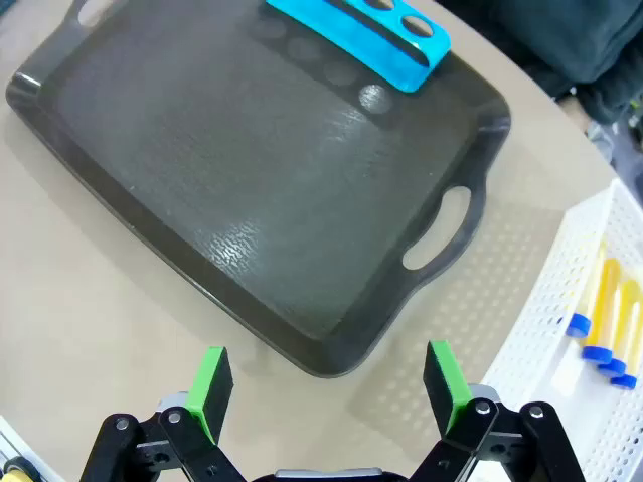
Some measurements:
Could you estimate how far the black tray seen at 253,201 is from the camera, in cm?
26.2
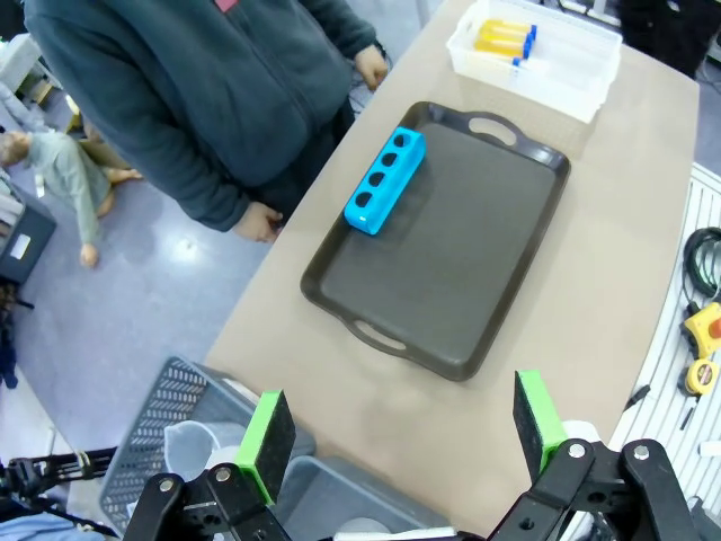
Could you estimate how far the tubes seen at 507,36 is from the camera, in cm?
67.3
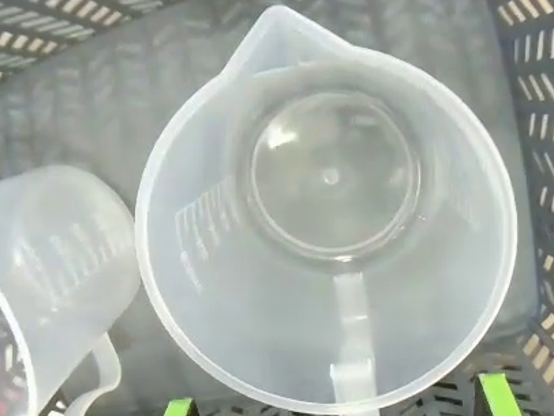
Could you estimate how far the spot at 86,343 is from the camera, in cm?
18.9
